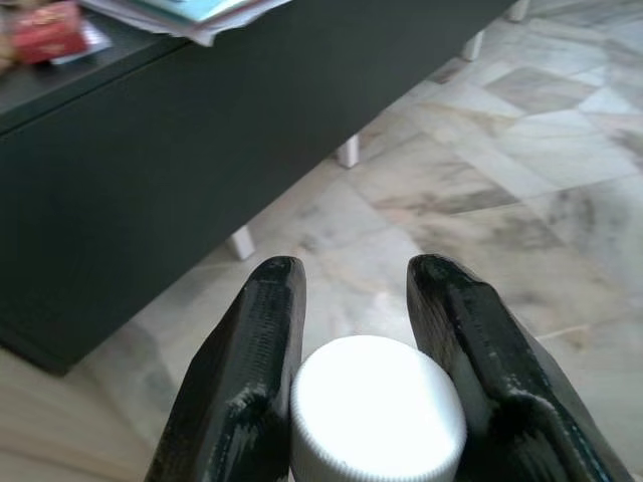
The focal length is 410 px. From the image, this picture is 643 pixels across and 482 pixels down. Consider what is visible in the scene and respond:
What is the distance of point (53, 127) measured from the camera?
15.06 inches

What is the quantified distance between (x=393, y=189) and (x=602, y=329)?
54.8cm

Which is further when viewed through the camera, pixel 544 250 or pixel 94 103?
pixel 544 250

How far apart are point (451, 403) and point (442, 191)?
1022 mm

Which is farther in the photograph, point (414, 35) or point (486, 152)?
point (486, 152)

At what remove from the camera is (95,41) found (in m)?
0.411

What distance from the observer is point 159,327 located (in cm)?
83.6

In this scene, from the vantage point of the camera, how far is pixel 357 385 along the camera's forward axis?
0.211 ft

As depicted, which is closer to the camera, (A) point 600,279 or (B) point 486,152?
(A) point 600,279

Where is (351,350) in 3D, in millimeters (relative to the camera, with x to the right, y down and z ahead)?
(4, 20, 70)

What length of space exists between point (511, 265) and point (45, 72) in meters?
0.877

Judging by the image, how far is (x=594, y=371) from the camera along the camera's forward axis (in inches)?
30.41

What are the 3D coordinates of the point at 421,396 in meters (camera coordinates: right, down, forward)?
(0.015, 0.025, 0.063)

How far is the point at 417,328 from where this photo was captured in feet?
0.300

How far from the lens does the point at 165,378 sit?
784 mm

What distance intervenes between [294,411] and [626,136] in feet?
4.654

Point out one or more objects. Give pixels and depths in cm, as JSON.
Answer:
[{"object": "white cap", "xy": [377, 407], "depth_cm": 6.1}]

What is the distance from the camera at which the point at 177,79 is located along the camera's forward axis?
45.4 centimetres
